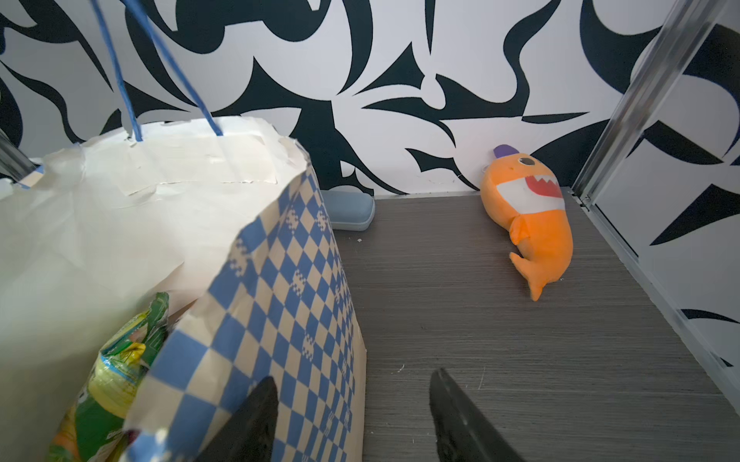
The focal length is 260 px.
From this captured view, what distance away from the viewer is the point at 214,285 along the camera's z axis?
2.80 inches

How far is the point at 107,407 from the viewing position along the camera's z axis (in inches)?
8.54

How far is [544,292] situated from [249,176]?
39.5 cm

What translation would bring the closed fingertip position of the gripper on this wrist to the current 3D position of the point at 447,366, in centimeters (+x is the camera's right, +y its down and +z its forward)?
(10.9, 9.8, 21.5)

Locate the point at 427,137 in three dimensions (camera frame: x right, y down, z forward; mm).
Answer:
(133, -167, 483)

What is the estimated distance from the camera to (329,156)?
20.79 inches

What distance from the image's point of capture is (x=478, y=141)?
480mm

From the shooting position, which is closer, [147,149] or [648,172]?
[147,149]

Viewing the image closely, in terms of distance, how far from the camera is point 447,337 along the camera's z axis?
33.2cm

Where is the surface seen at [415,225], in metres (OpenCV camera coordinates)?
(0.108, -0.014, 0.471)

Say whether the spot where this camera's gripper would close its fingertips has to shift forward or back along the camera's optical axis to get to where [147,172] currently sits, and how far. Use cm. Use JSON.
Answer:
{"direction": "forward", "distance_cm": 13.3}

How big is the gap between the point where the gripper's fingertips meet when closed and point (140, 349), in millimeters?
250

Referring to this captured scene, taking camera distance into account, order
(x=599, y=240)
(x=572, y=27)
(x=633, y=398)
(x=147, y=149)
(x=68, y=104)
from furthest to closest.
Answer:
(x=68, y=104) → (x=599, y=240) → (x=572, y=27) → (x=633, y=398) → (x=147, y=149)

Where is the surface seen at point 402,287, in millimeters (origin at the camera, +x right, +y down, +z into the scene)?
(69, 76, 389)

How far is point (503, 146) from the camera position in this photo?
0.466 m

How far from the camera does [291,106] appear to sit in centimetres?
46.8

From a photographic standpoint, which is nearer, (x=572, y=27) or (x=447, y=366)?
(x=447, y=366)

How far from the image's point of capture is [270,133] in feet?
0.591

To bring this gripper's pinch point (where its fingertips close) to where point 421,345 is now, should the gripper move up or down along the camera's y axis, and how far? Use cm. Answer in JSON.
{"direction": "down", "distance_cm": 8.3}

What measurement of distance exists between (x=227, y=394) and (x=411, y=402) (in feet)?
0.906

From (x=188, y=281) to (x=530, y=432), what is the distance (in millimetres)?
403

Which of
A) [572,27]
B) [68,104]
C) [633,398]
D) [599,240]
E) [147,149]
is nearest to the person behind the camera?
[147,149]

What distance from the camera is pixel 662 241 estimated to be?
388 mm

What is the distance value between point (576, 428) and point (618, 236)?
14.17 inches

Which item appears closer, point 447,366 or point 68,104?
point 447,366

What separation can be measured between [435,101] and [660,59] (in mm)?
304

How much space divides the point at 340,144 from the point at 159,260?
13.70 inches
